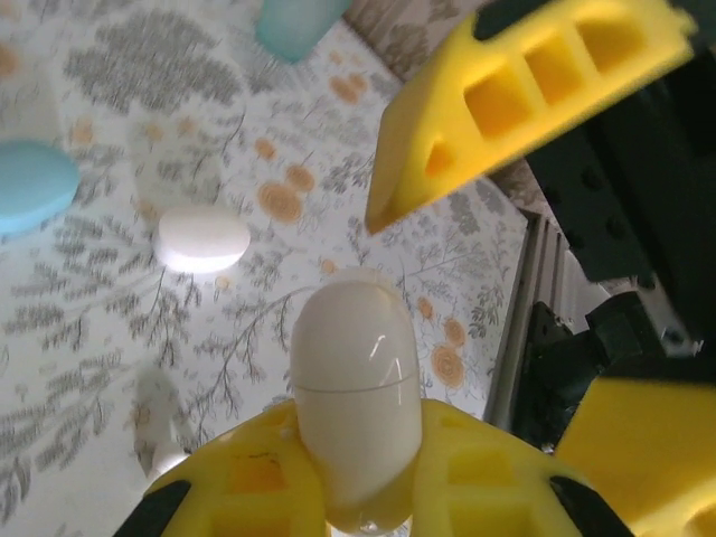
Can the hand, opened 100 millimeters, get around the white pebble-shaped case near (203, 238)? Yes or no?
Answer:
Yes
Looking at this photo, what's the depth of the white charging case near (356, 391), in mm? A rough figure will do. Leave out the unit.
Answer:
64
What's the camera's distance to the white pebble-shaped case near (203, 238), in mm? A rough figure will do. Leave out the unit.
Answer:
268
Checking: how far is the white pebble-shaped case near (203, 238) from the pale blue case near (34, 185), in mm? A rough figure will do. Leave out the unit.
Answer:
88
